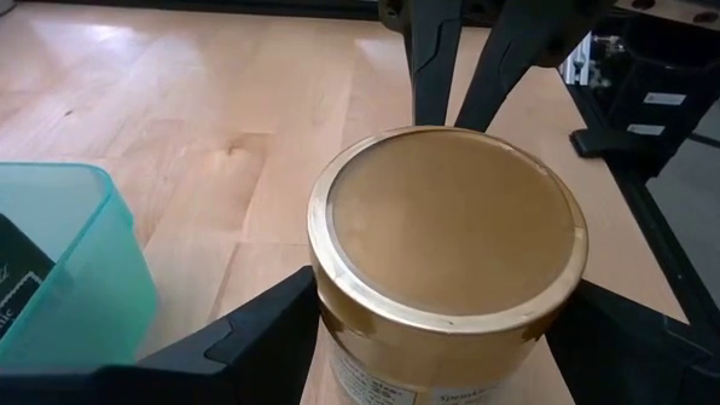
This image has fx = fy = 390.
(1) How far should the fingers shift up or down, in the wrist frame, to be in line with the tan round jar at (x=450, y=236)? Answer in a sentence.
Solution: Seen from the wrist camera, the tan round jar at (x=450, y=236) sits off the gripper axis vertically, at 25 mm up.
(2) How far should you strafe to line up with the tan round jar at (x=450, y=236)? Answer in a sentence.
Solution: To be in line with the tan round jar at (x=450, y=236), the fingertips should slide 2 mm right.
